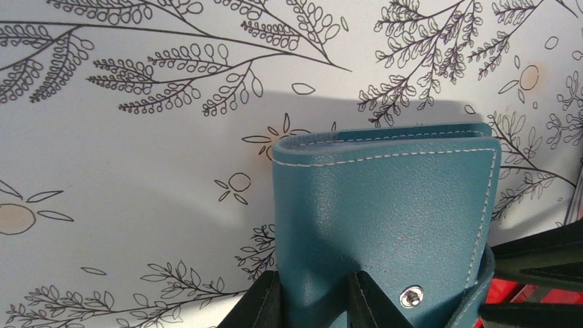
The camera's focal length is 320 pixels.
How far to the left or right of where the gripper is pointing is the metal snap stud at <410, 298>? Answer: Right: 3.1 centimetres
The metal snap stud at <410, 298>: how far above or below the gripper axis, as the wrist camera sees it? Answer: Down: 0.9 centimetres
